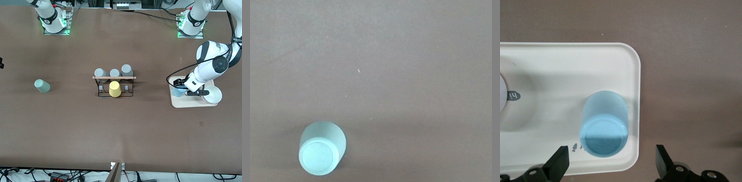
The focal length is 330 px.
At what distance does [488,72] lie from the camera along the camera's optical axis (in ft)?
1.786

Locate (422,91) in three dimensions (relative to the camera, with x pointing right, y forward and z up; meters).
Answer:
(0.082, 0.541, -0.001)

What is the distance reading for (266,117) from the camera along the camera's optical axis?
530 mm

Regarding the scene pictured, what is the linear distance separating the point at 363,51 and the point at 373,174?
0.669 ft

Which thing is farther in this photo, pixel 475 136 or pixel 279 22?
pixel 475 136

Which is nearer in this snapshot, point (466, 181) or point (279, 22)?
point (279, 22)

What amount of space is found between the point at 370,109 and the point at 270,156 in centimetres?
18.4

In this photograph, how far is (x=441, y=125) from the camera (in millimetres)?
548

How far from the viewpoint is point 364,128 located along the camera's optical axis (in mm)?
541

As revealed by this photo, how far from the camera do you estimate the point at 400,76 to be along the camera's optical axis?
53.6cm

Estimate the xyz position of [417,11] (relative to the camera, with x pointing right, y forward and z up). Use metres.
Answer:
(0.071, 0.529, 0.122)

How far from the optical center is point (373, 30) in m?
0.528

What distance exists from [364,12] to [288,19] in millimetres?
119

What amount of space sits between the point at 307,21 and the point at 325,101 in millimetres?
129

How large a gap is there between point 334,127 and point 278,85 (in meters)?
0.112

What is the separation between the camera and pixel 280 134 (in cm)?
53.3

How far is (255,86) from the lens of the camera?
52.4 cm

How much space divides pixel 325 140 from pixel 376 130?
0.115 meters

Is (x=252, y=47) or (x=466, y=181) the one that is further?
(x=466, y=181)

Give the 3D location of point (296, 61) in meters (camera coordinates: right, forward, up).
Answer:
(-0.118, 0.525, 0.046)

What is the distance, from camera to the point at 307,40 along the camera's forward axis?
523 millimetres
